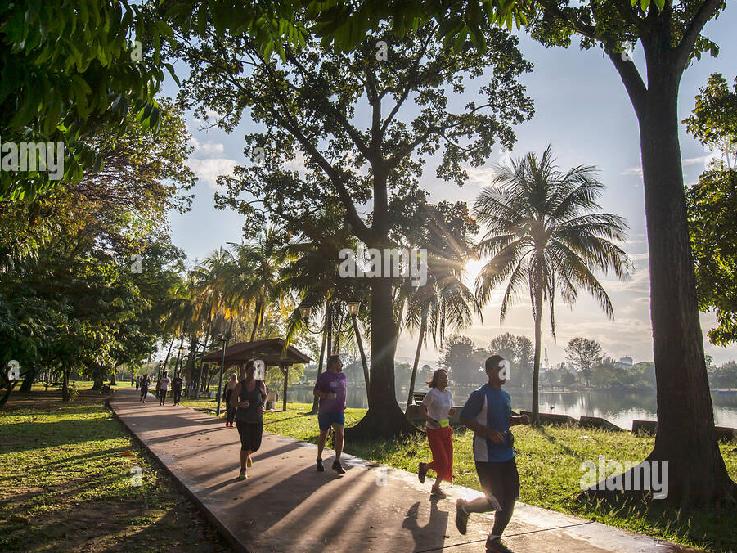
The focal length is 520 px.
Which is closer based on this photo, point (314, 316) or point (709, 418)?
point (709, 418)

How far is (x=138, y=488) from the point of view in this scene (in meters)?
8.02

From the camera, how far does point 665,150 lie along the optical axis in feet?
25.5

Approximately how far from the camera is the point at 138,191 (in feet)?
62.8

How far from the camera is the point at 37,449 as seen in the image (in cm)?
1154

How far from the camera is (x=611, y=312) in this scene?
22040 millimetres

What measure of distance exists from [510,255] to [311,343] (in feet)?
77.4

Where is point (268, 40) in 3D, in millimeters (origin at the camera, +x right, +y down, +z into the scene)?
(-594, -1408, 3242)

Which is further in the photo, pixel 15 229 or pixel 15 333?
pixel 15 333

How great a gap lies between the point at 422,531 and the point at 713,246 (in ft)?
44.6

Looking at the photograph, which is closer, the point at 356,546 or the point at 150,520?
the point at 356,546

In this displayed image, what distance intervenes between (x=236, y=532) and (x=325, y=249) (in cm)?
1818

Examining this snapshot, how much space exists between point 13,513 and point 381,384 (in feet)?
34.0

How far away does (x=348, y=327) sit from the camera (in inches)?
1084

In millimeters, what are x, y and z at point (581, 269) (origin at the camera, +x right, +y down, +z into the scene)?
(9171, -261, 22276)

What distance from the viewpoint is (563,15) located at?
8.91m

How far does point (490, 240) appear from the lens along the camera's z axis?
24.1 meters

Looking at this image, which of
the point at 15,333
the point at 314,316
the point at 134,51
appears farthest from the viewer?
the point at 314,316

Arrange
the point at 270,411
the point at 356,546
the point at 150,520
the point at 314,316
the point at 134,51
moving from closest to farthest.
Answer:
the point at 134,51, the point at 356,546, the point at 150,520, the point at 314,316, the point at 270,411

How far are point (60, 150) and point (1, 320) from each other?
18.1 metres

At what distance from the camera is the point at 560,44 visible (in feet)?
33.2

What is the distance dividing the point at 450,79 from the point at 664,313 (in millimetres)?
11783

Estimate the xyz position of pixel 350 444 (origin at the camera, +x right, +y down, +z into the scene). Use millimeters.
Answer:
(-474, 4560, 13969)
